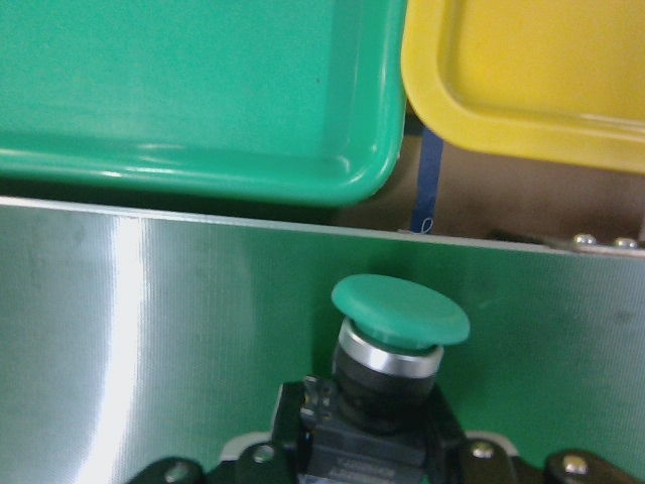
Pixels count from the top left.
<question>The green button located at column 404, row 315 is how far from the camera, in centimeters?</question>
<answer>It's about 12.9 centimeters away.</answer>
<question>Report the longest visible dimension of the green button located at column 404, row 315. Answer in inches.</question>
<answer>Roughly 1.6 inches.</answer>
